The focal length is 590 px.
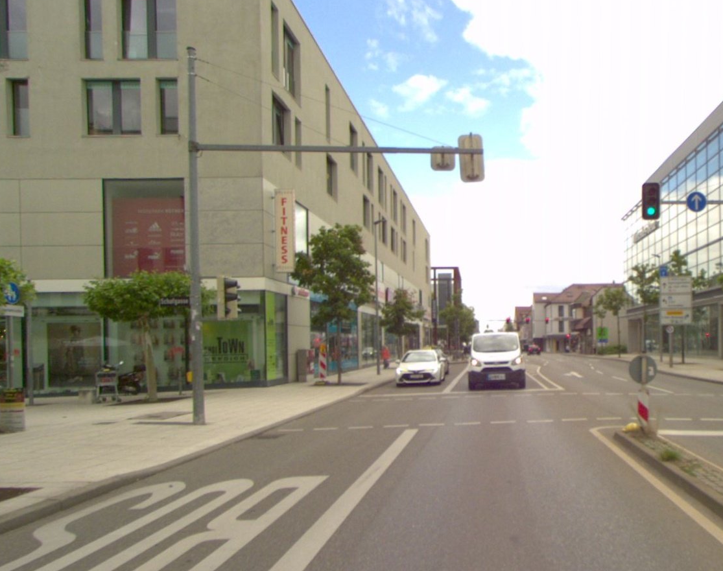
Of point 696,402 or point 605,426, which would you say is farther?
point 696,402

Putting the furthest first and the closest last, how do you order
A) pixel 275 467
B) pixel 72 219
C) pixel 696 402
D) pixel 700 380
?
pixel 72 219
pixel 700 380
pixel 696 402
pixel 275 467

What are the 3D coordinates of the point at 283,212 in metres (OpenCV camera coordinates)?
(-2.61, -2.70, 24.24)

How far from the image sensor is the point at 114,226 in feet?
82.9

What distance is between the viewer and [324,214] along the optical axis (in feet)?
102

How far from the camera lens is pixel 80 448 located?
11.0 meters

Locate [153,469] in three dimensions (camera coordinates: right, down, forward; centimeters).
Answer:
(-285, 267, 910)

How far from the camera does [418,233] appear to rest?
67.6 metres

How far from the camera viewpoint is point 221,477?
8.53 metres

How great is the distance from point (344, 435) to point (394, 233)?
140ft

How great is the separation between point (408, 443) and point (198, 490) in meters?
3.60

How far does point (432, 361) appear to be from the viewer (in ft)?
77.3

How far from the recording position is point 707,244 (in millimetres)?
39937

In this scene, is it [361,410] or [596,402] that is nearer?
[596,402]

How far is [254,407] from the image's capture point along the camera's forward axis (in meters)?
17.0

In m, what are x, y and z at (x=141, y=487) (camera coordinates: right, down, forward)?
(-2.64, 2.56, 7.97)

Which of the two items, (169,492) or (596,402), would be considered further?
(596,402)

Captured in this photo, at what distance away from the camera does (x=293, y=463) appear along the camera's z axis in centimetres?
907

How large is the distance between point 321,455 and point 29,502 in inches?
147

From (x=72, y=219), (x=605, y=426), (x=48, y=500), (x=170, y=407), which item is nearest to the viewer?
(x=48, y=500)

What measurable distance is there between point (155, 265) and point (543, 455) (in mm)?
19867

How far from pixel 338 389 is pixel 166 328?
717cm

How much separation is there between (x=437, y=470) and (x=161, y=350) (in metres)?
15.1
